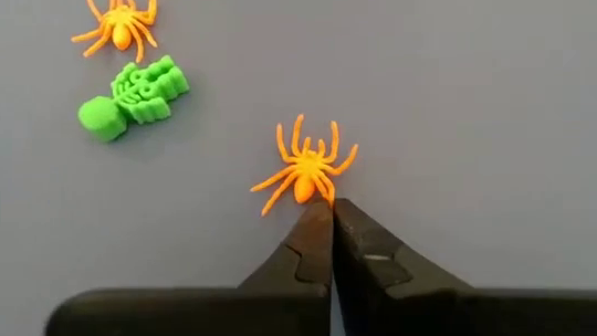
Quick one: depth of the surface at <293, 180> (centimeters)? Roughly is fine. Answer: The camera is 12 centimeters from the surface at <293, 180>.
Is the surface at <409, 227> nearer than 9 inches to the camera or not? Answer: yes
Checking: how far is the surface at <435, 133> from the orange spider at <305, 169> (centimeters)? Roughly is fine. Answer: My estimate is 5 centimeters.
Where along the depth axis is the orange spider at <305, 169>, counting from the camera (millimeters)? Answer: About 116 millimeters from the camera.
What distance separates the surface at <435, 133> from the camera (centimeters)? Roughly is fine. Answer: Around 12 centimeters.
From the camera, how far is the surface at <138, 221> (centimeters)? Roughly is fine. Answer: 11 centimeters.
